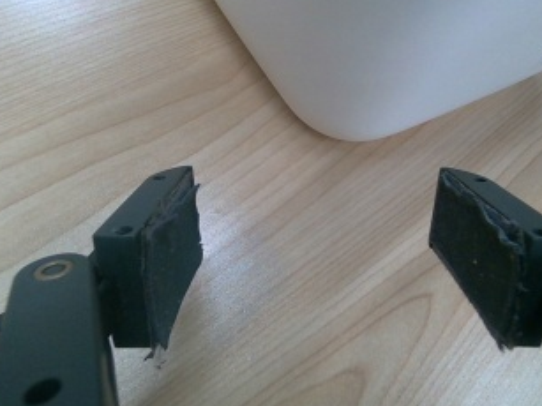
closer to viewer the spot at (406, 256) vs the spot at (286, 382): the spot at (286, 382)
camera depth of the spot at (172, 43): 174 mm
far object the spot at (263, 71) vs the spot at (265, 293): the spot at (263, 71)
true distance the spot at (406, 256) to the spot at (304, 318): 48 mm
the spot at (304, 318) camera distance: 131 mm
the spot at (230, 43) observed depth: 180 mm
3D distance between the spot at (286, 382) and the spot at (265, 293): 29 mm
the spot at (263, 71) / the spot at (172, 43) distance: 45 mm
